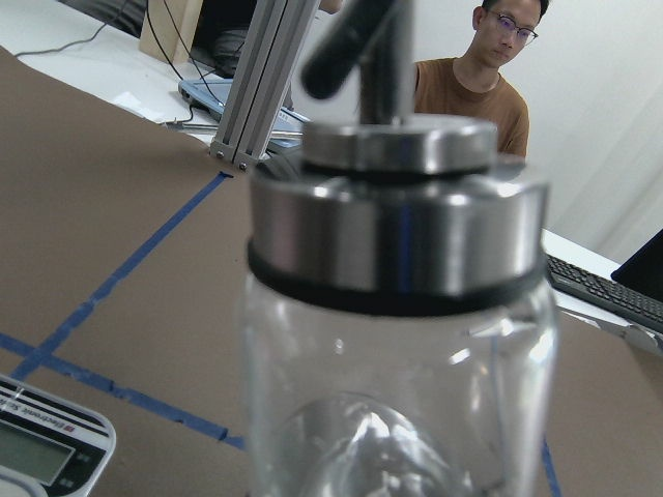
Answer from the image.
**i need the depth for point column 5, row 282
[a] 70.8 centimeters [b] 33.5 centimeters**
b

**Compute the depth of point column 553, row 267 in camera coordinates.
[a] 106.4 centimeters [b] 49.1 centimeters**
a

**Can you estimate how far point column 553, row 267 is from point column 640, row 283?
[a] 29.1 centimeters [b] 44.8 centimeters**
a

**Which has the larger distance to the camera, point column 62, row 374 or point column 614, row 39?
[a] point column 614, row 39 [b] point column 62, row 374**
a

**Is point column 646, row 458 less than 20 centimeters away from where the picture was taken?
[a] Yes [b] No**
b

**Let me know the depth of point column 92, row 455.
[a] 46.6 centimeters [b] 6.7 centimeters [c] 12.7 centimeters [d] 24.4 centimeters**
d

